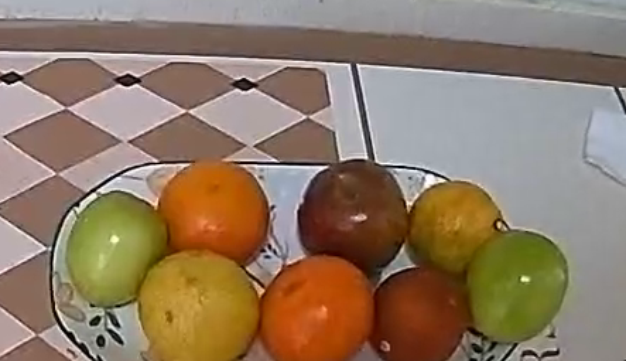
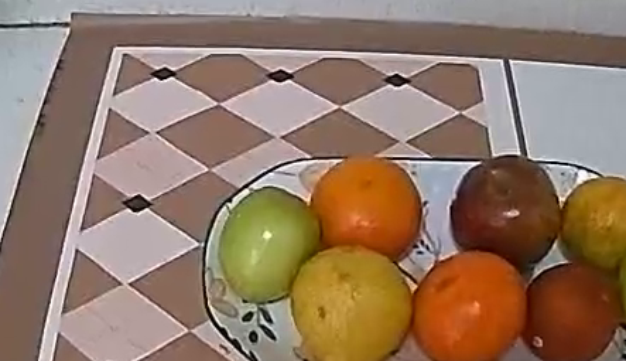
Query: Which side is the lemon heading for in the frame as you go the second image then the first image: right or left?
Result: left
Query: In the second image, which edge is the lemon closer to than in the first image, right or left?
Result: right
